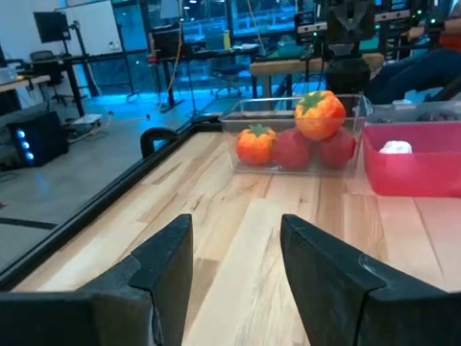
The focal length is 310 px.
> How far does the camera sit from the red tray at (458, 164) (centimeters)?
Looks like 38.8 cm.
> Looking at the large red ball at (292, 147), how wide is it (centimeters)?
Maybe 5.8 cm.
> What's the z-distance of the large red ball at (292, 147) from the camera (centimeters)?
50.9 cm or so.
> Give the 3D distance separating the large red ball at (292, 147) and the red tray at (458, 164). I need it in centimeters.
About 21.7 cm.
